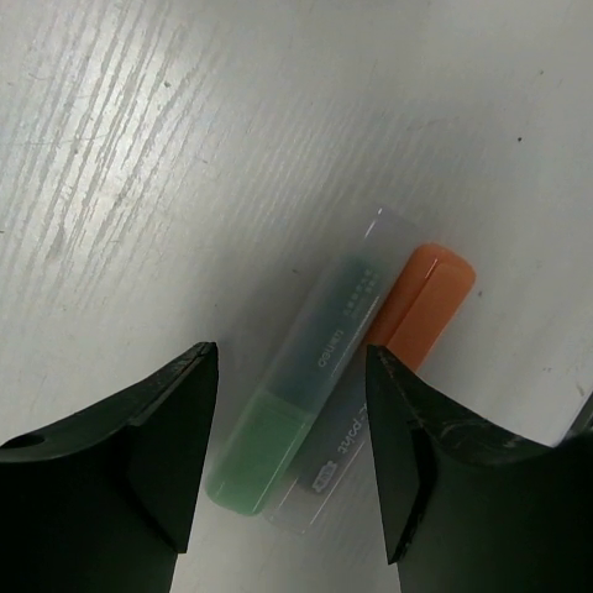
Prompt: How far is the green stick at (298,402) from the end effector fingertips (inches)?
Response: 1.3

